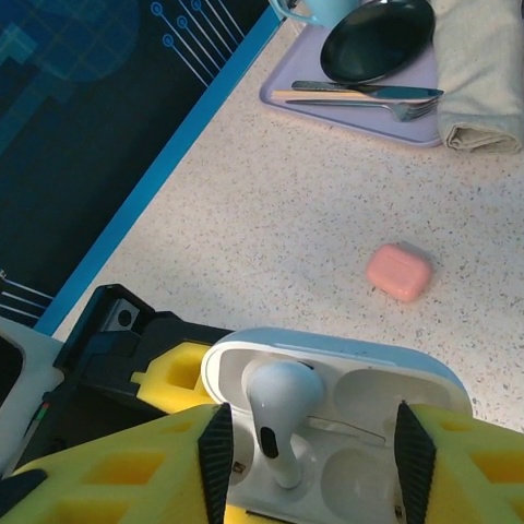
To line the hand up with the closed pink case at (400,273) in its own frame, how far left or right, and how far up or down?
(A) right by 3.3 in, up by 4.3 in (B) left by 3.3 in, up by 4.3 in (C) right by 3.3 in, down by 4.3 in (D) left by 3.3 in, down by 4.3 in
C
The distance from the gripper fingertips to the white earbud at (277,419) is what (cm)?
0.9 cm
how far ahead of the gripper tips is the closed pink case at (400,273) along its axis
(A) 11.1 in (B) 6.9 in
A
